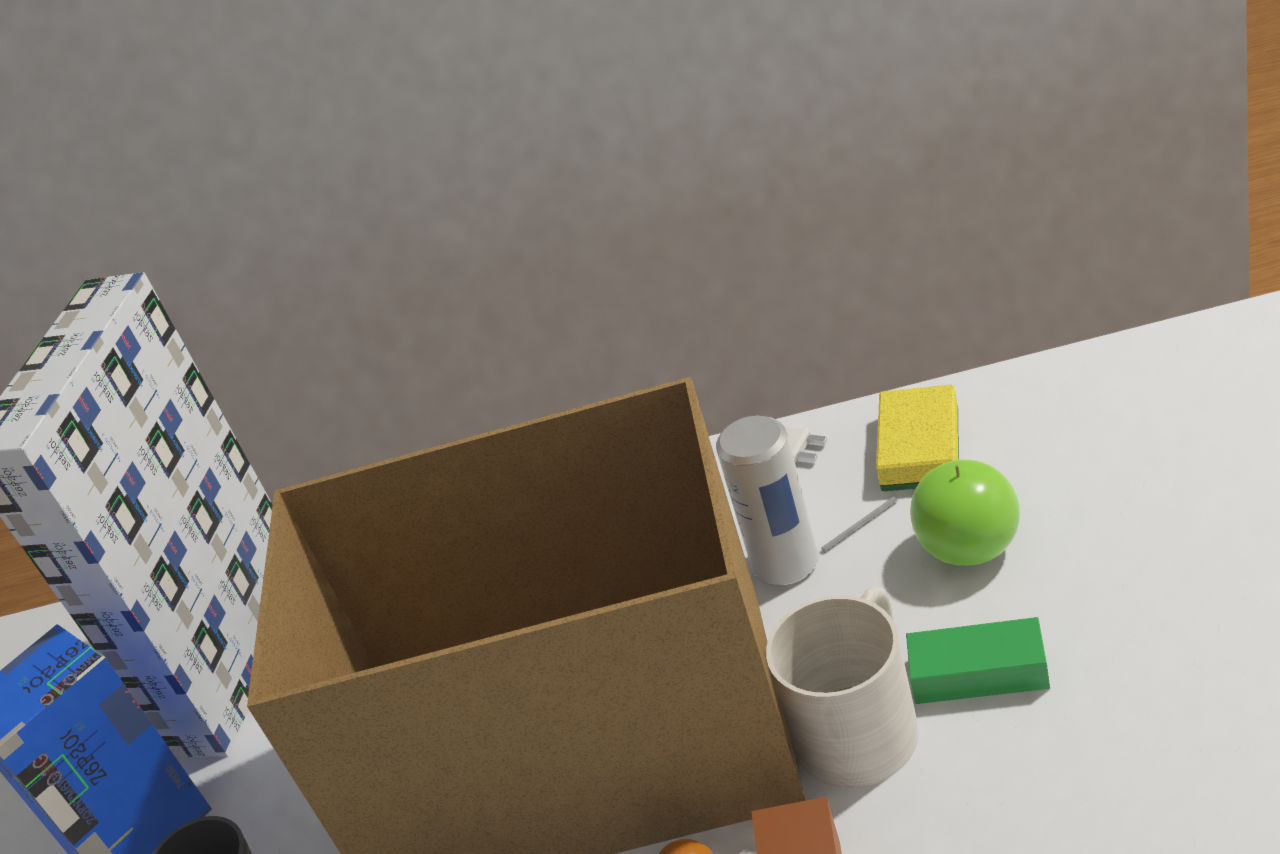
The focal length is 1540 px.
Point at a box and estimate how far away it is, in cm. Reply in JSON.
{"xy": [977, 660], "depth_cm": 104.7}
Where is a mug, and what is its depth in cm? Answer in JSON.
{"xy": [836, 660], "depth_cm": 107.0}
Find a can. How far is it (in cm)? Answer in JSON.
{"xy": [767, 499], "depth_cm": 112.4}
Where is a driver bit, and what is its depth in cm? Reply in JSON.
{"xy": [859, 524], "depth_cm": 120.9}
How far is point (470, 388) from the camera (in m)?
1.673
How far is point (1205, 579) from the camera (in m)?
1.085
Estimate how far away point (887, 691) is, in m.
0.984
